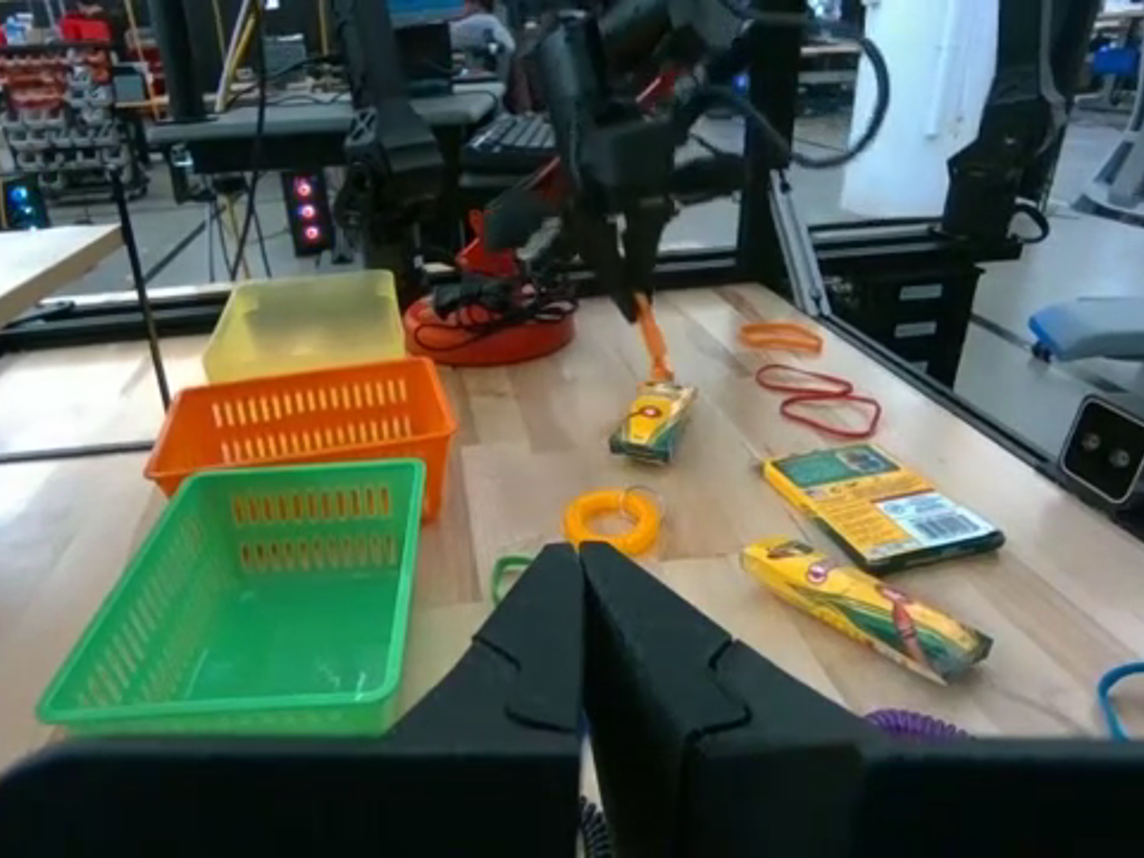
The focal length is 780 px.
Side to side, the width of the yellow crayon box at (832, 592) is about 2.5 centimeters.
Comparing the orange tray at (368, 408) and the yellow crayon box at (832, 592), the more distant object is the orange tray.
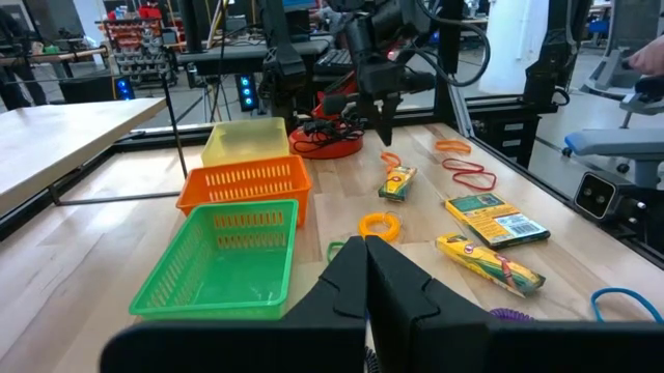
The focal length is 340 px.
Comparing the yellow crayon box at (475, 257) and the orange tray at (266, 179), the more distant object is the orange tray.
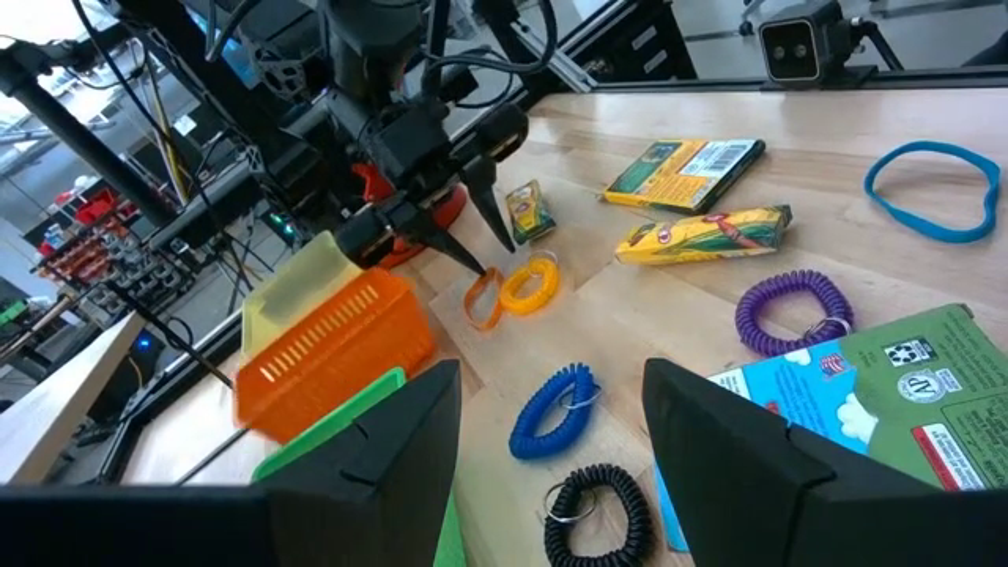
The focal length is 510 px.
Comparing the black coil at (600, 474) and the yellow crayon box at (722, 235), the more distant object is the yellow crayon box.
